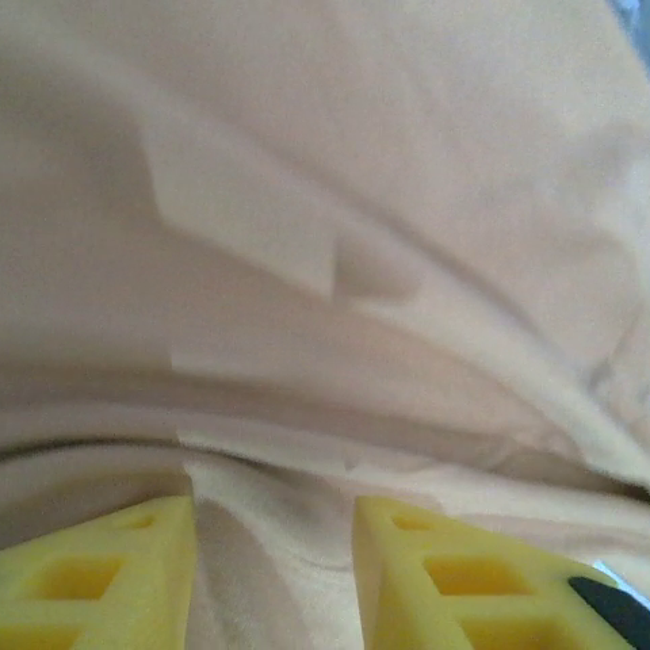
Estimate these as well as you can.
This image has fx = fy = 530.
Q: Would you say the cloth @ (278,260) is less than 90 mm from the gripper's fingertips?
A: Yes
